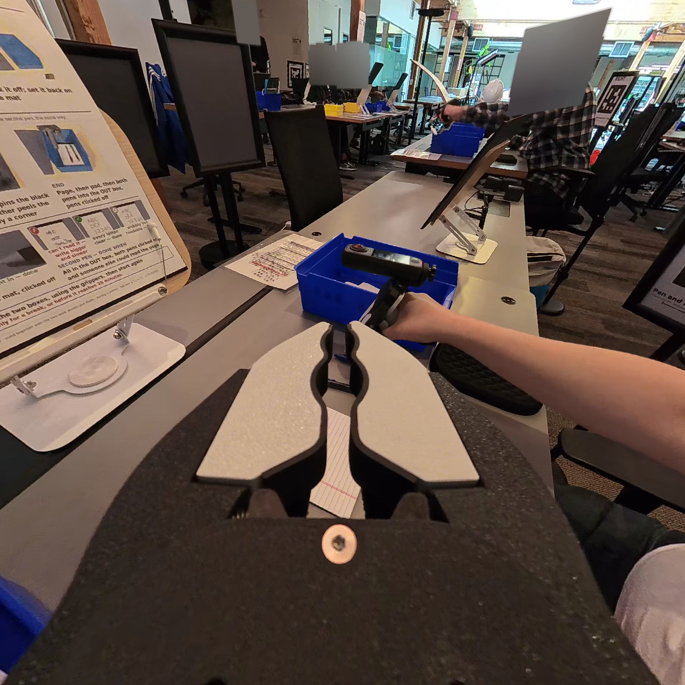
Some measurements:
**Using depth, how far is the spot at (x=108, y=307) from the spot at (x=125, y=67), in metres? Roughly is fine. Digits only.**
0.88

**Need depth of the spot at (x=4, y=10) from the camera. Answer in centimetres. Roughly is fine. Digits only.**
29

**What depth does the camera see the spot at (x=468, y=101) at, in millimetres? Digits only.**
4135

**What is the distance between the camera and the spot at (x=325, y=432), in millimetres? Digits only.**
76

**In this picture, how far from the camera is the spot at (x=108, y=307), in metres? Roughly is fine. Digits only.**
0.36

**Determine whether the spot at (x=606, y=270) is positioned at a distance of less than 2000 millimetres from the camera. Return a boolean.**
False

